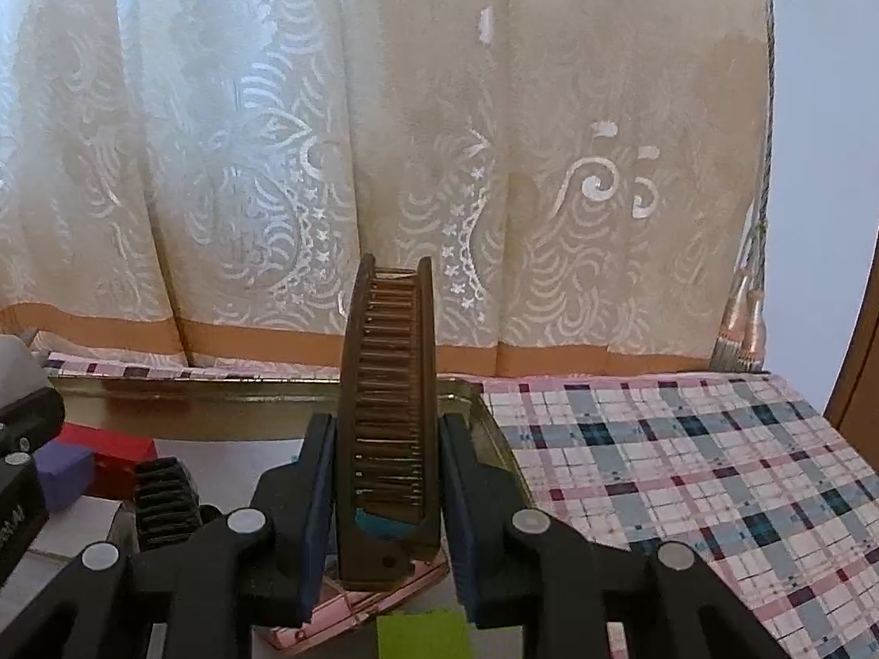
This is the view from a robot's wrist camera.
Q1. Is the breadth of the brown folding comb smaller than 0.01 m? True or false?
A1. false

Q2. Which is farther away in this picture, the brown folding comb or the red block at pixel (x=120, y=451)?
A2. the red block

Q3. Looking at this photo, what's the depth of the purple block at pixel (x=66, y=466), in meters?
A3. ~0.178 m

